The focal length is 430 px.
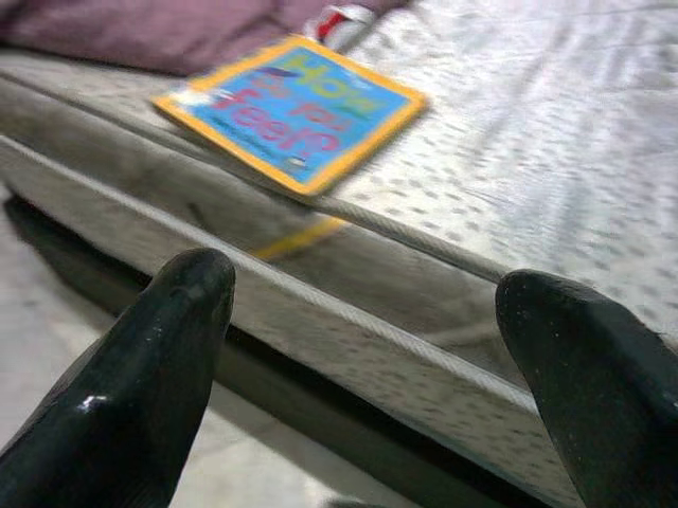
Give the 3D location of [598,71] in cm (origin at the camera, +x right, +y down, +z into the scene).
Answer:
(27.4, -19.5, 45.0)

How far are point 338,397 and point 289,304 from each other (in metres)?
0.129

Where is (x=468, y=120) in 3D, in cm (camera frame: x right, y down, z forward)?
(11.7, -12.2, 38.4)

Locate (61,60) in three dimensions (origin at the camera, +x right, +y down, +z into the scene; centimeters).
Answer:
(-27.6, -19.6, 43.0)

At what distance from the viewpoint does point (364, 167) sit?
1.101ft

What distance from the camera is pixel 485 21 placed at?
533 millimetres

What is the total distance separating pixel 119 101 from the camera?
1.272 ft

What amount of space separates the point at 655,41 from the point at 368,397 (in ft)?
1.725

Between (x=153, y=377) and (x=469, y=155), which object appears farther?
(x=469, y=155)

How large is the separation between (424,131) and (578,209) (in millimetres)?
139

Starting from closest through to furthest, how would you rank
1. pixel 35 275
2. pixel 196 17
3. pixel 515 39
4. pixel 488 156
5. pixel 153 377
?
1. pixel 153 377
2. pixel 488 156
3. pixel 196 17
4. pixel 515 39
5. pixel 35 275

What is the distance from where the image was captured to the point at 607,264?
27.5 centimetres

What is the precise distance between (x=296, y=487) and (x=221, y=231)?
1.230ft

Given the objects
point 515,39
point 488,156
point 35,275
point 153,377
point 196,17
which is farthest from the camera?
point 35,275

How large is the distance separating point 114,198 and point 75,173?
2.22 inches

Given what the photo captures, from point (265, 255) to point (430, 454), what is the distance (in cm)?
24.2

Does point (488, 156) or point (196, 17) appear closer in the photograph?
point (488, 156)

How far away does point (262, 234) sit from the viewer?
33.1 cm

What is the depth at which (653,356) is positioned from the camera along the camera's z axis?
62 mm

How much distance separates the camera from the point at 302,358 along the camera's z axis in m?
0.426

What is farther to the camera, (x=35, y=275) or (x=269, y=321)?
(x=35, y=275)

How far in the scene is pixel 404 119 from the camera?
372 mm

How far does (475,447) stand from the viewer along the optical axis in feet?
1.179
